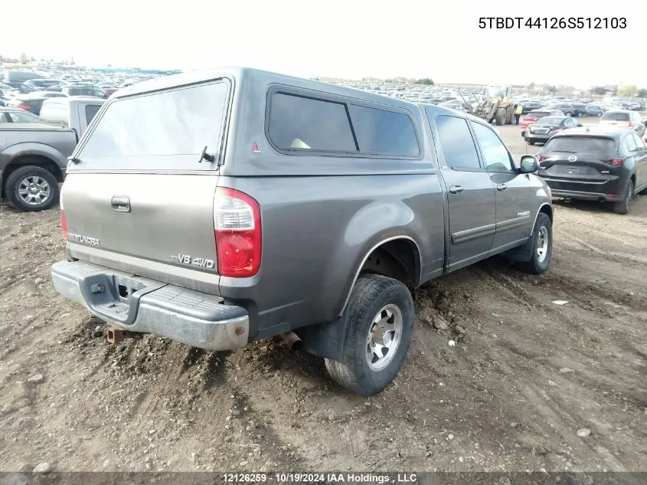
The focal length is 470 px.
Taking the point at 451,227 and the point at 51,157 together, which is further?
the point at 51,157

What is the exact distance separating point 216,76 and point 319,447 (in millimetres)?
2201

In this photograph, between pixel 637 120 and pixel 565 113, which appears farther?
pixel 565 113

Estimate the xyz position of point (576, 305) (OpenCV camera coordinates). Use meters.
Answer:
(2.65, 0.66, 4.95)

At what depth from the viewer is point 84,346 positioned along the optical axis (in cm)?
370

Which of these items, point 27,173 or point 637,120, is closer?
point 27,173

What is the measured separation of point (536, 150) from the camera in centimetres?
2112

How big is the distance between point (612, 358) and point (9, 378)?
178 inches

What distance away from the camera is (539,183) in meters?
5.67

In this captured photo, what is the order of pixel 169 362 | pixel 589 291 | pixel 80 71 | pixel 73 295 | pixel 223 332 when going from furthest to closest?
pixel 80 71 → pixel 589 291 → pixel 169 362 → pixel 73 295 → pixel 223 332

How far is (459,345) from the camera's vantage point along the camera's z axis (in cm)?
399

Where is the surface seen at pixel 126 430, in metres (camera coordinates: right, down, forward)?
(-1.16, 1.11, 2.79)

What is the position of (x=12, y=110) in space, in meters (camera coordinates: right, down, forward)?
(-6.31, -2.67, 9.59)

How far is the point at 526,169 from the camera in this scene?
5078mm

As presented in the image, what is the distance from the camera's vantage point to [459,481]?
2.47m

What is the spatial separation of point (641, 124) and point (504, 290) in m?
22.9

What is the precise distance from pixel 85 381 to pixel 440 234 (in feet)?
9.27

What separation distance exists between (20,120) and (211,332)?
951cm

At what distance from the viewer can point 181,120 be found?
9.20 feet

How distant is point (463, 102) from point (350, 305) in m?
34.6

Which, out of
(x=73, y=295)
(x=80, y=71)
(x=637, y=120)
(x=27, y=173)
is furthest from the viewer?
(x=80, y=71)

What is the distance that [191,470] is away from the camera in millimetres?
2486

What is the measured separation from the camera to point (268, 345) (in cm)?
378
